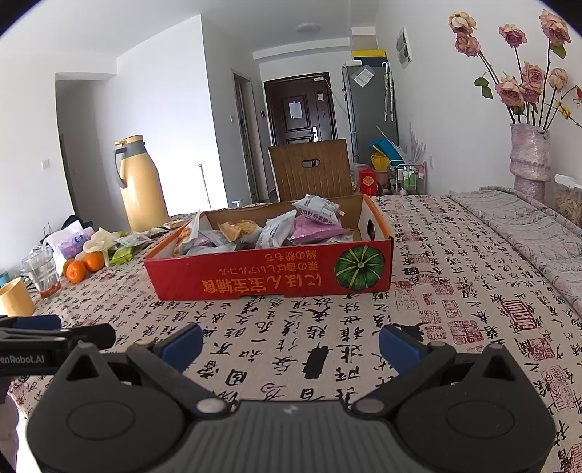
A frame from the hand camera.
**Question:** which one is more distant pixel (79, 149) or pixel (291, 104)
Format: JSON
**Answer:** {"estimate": "pixel (291, 104)"}

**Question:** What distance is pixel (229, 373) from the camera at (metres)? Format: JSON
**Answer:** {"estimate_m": 0.23}

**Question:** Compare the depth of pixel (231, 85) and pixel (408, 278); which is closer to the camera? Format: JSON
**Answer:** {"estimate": "pixel (408, 278)"}

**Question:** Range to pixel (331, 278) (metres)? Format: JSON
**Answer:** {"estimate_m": 0.31}

